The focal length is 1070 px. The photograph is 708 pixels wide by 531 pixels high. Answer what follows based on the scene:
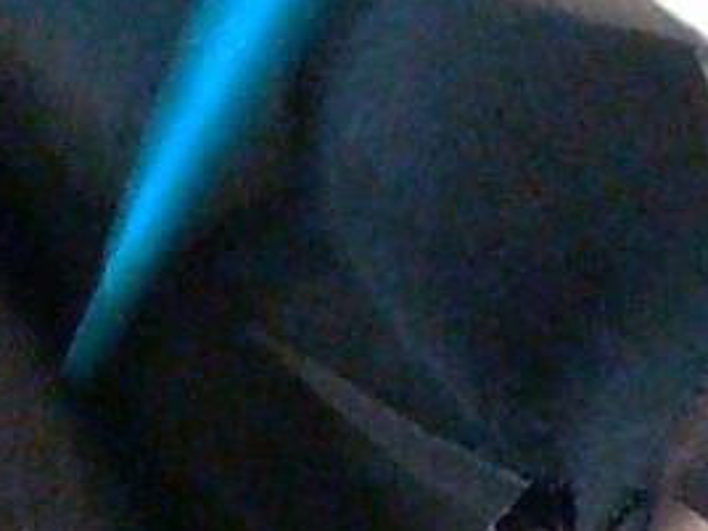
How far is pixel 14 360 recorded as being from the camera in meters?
0.114

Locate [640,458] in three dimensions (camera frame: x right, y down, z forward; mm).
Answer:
(20, 13, 72)

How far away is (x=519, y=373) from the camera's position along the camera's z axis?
0.085 m

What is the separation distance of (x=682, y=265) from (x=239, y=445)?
0.052 m

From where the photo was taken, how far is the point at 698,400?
0.071m

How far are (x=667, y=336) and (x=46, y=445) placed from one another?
65 millimetres

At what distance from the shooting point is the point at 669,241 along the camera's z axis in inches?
3.08

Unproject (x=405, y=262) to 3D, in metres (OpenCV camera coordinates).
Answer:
(0.004, 0.000, 0.088)

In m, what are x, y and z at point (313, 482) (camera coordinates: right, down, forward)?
(-0.004, 0.022, 0.109)

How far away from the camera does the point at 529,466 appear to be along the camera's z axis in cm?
8.6

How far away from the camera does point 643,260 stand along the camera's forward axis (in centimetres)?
7.8

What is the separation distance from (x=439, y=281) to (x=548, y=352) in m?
0.011

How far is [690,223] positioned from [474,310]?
18mm

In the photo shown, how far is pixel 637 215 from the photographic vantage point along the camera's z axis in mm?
82

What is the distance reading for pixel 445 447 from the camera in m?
0.098

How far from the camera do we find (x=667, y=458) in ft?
0.238

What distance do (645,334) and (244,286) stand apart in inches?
1.69

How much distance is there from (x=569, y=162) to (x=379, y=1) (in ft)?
0.065
